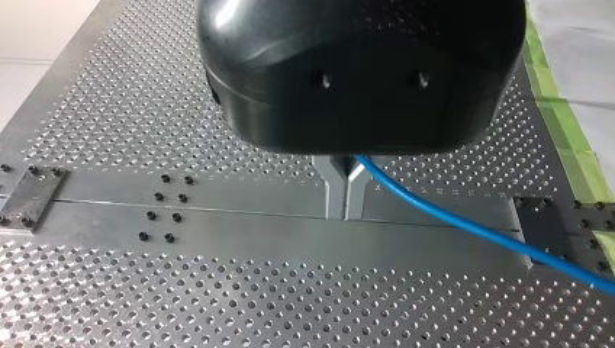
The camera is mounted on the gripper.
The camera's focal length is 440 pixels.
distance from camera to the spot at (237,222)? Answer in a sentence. The range from the camera to the spot at (237,222) is 533 millimeters.
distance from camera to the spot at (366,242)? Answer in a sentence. The range from the camera to the spot at (366,242) is 518 millimeters.
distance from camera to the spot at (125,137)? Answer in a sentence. The range from the camera to the spot at (125,137) is 624 millimeters.
